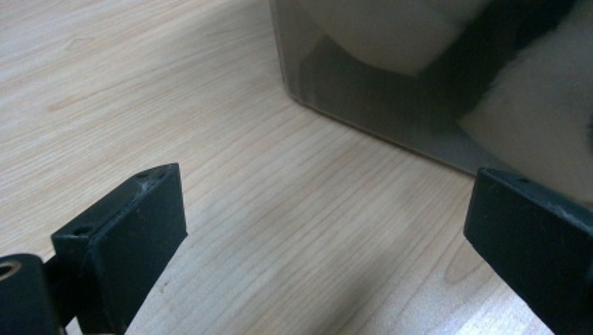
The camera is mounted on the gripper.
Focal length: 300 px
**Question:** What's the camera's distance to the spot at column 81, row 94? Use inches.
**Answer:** It's roughly 7.8 inches from the lens.

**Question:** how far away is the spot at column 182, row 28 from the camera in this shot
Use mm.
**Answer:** Roughly 237 millimeters from the viewpoint.

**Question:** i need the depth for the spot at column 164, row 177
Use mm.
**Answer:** Close to 83 millimeters.

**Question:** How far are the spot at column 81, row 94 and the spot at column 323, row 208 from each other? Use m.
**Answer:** Roughly 0.175 meters in a straight line.

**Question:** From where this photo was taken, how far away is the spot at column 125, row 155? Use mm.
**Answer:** I'd estimate 170 millimeters.

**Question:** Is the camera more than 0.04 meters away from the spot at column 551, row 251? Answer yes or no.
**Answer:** yes

